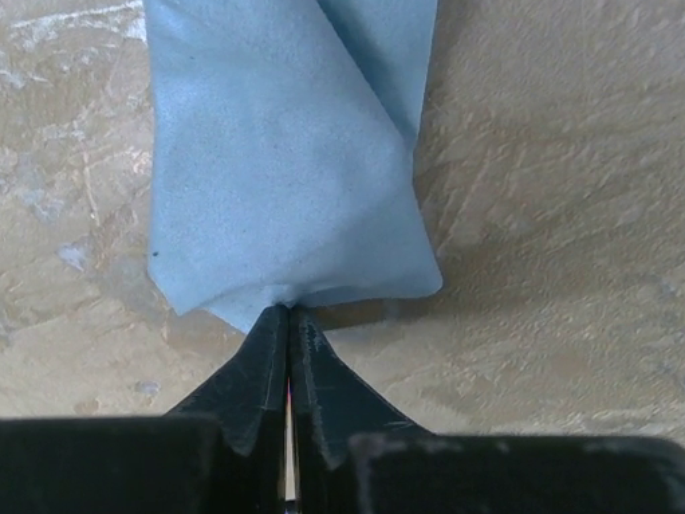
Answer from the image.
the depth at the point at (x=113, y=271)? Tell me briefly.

Around 14.7 cm.

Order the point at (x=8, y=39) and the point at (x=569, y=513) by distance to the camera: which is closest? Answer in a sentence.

That would be the point at (x=569, y=513).

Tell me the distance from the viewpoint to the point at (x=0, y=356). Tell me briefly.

18.0 cm from the camera.

